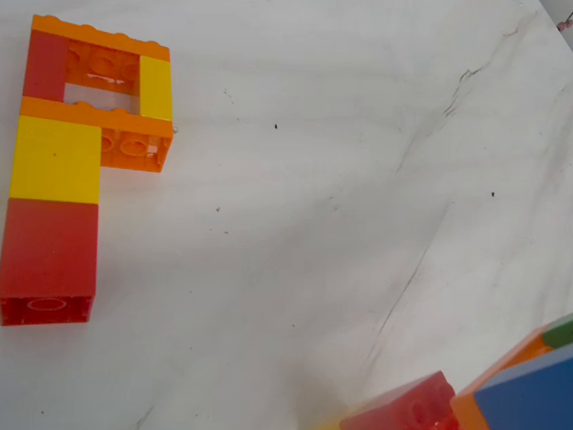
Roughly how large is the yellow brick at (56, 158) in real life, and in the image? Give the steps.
Real span: about 3.6 cm
Edge pixels: (53, 200), (60, 121)
Apparent span = sqrt((60 - 53)^2 + (200 - 121)^2) = 79 px
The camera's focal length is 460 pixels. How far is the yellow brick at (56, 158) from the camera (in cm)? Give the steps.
Distance from the camera = focal length * real span / apparent span = 460 * 3.6 / 79 = 21.0 cm
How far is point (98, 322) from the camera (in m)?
0.203
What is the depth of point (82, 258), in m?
0.182
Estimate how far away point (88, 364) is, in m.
0.193
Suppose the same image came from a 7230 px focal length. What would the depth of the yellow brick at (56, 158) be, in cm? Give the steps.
Distance from the camera = focal length * real span / apparent span = 7230 * 3.6 / 79 = 329.5 cm
